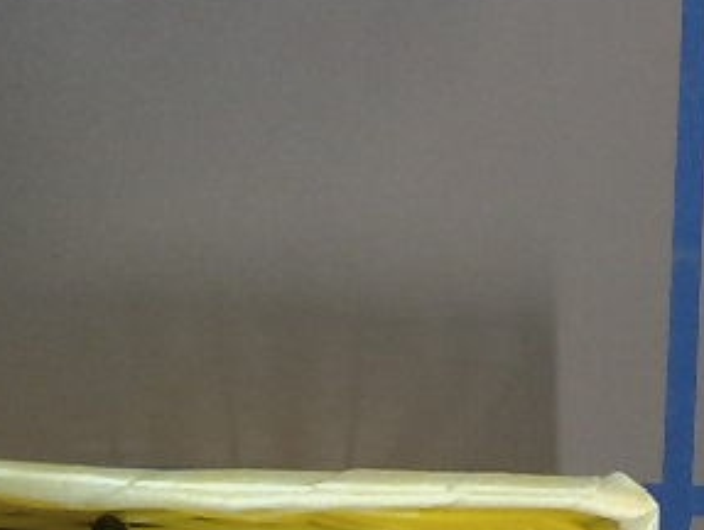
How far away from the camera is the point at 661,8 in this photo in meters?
0.371

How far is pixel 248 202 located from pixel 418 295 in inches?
2.41

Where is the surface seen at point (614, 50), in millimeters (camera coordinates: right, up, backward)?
(85, 70, -369)

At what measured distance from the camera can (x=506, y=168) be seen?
1.196 ft

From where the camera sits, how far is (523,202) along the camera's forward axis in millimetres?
366

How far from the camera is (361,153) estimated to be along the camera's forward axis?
1.171 ft

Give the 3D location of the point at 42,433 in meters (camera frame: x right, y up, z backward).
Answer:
(-0.094, -0.051, -0.344)

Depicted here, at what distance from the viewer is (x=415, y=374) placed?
1.190 ft

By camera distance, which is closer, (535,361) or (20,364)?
(20,364)

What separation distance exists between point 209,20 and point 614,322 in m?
0.161

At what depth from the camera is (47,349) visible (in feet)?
1.127

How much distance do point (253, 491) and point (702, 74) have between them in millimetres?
204

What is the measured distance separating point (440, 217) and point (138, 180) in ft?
0.314

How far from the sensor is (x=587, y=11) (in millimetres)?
367

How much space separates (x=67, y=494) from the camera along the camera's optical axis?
0.275m

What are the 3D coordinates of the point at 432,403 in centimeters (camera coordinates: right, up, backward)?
(2.5, -4.3, -36.4)

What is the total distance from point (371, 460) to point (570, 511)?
0.266 ft

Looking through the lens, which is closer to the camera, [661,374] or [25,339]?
[25,339]

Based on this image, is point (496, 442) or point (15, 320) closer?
point (15, 320)

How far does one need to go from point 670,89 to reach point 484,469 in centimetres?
13.7

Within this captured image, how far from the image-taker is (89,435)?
34.6cm
